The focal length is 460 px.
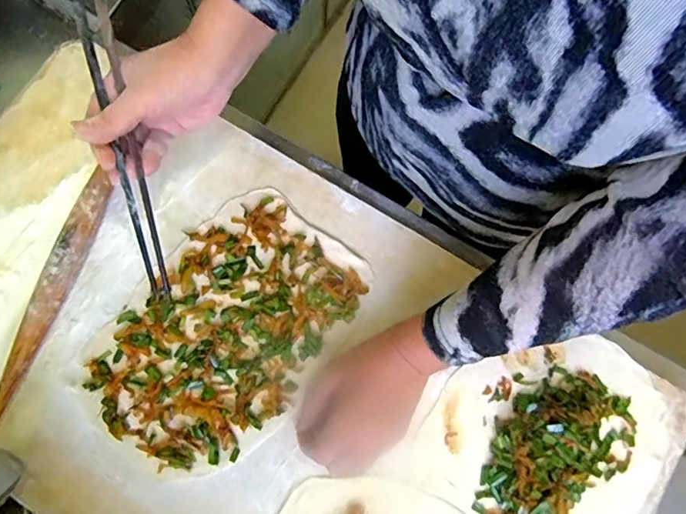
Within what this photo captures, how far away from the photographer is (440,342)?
35.9 centimetres

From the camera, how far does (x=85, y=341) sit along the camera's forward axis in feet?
1.36

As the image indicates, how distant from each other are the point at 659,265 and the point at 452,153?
0.17 m

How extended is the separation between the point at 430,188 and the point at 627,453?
0.29m

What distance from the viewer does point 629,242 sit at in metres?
0.27

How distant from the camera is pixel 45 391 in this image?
1.330ft

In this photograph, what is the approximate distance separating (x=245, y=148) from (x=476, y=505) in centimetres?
39.4

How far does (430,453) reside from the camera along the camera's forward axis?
41.7 cm

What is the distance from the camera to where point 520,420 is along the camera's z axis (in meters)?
0.41

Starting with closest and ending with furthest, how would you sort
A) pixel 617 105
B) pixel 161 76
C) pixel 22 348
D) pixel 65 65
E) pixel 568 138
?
pixel 617 105 < pixel 568 138 < pixel 161 76 < pixel 22 348 < pixel 65 65

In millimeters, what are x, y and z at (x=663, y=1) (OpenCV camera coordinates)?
(118, -95, 179)

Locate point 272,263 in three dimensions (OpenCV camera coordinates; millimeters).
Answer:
(-68, 6, 433)

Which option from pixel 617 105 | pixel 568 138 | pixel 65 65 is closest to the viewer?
pixel 617 105

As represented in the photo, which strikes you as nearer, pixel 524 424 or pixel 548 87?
pixel 548 87

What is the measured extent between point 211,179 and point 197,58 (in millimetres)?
136

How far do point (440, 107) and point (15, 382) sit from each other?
0.43m

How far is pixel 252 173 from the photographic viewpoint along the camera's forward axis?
45.6 centimetres

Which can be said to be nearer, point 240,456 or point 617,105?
point 617,105

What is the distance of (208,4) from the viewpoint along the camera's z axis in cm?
34.2

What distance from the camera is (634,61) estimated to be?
201 millimetres

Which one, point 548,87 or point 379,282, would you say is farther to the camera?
point 379,282

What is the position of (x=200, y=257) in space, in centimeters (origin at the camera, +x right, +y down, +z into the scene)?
(-13.5, 0.0, 42.7)

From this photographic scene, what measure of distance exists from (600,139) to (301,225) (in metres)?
0.26
